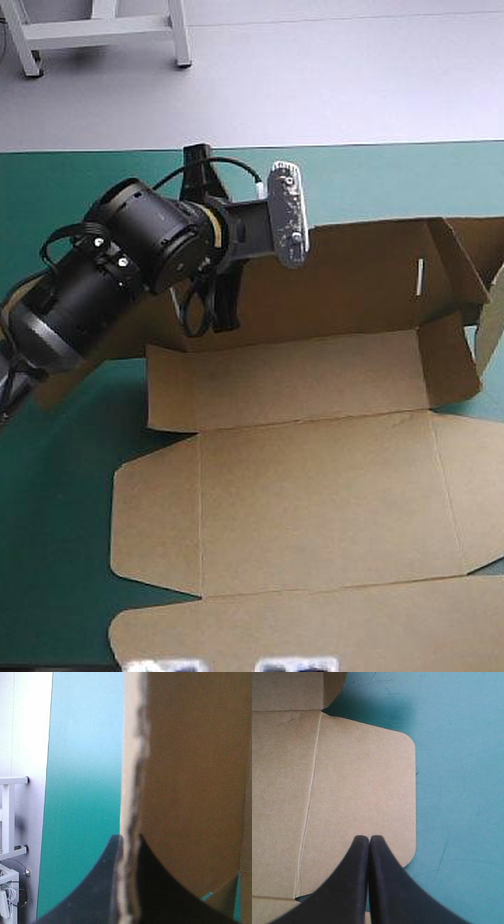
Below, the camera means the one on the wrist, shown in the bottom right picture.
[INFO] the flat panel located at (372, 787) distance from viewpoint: 25.0 centimeters
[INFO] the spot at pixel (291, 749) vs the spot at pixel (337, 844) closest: The spot at pixel (337, 844)
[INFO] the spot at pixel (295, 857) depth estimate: 23.0 centimeters
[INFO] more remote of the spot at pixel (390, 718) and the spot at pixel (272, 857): The spot at pixel (390, 718)
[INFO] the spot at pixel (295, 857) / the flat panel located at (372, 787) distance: 9.4 centimeters
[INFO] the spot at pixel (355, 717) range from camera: 28.3 centimeters
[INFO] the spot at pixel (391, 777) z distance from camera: 25.3 centimeters
